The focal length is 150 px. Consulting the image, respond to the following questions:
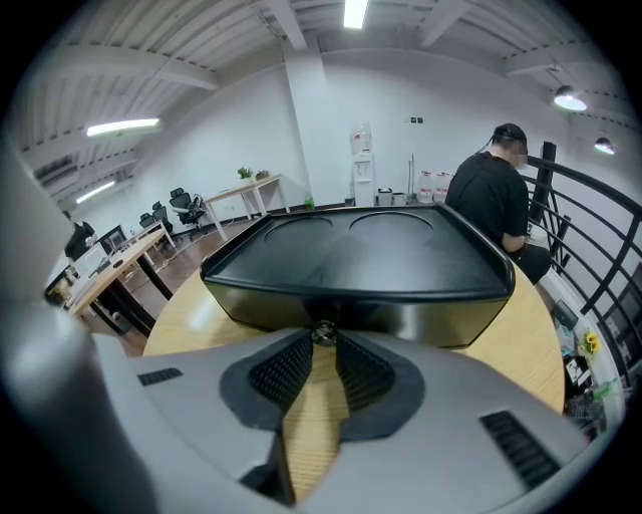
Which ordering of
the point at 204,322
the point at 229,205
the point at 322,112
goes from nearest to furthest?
the point at 204,322, the point at 322,112, the point at 229,205

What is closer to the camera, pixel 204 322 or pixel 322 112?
pixel 204 322

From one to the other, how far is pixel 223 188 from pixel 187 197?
1137mm

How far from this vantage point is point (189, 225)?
10.296ft

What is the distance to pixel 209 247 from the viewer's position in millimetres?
2237

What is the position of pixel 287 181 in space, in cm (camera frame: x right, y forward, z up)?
(-63.6, 255.6, 132.9)

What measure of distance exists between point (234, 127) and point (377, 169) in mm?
2612

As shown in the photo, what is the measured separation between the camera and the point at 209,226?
317.3 centimetres

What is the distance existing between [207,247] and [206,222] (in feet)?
4.561

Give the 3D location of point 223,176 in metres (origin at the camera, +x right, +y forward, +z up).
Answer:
(-1.996, 2.535, 1.577)

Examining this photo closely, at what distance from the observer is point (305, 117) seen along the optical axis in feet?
5.802

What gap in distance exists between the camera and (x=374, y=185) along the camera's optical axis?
2246mm

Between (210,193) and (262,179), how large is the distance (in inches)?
59.90

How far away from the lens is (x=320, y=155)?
2.079 m

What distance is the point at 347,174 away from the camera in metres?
2.316

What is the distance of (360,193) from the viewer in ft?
7.331
